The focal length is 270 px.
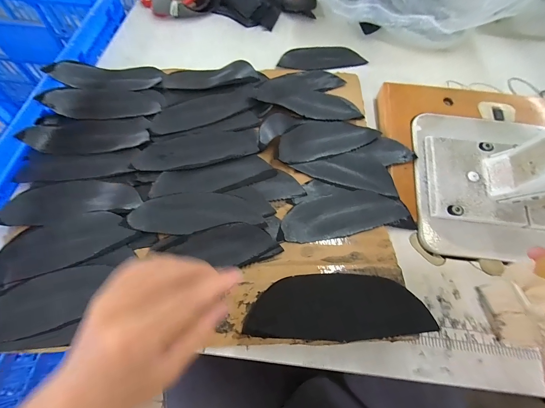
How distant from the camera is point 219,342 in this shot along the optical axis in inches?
9.15

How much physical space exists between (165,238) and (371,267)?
0.686 feet

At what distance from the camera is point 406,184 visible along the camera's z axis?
30.7 centimetres

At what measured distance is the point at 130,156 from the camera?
303 mm

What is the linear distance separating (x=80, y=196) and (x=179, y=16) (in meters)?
0.346

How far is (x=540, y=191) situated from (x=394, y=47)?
11.57 inches

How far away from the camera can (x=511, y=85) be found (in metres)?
0.409

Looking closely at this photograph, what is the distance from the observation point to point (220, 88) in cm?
36.2

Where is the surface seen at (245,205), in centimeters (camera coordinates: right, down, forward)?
(-2.9, 0.1, 28.6)

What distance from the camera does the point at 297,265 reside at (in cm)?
26.7

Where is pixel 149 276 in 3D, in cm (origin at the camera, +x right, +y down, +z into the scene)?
(-8.1, 4.8, 17.5)

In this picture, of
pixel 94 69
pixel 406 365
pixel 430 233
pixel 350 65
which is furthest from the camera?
pixel 350 65

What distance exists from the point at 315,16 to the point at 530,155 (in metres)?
0.387

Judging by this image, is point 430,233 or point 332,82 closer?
point 430,233

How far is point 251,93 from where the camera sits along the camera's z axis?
35.3 cm

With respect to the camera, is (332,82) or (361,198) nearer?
(361,198)

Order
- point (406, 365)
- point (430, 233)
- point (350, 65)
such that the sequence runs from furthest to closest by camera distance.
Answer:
point (350, 65), point (430, 233), point (406, 365)

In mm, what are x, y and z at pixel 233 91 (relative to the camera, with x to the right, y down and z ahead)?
(-52, -153, 359)

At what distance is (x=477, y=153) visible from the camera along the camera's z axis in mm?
310

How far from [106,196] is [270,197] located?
0.564 feet

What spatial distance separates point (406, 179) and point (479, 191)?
3.00 inches

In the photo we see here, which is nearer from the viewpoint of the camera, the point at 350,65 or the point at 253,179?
the point at 253,179

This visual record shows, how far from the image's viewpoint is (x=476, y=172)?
30.3 cm
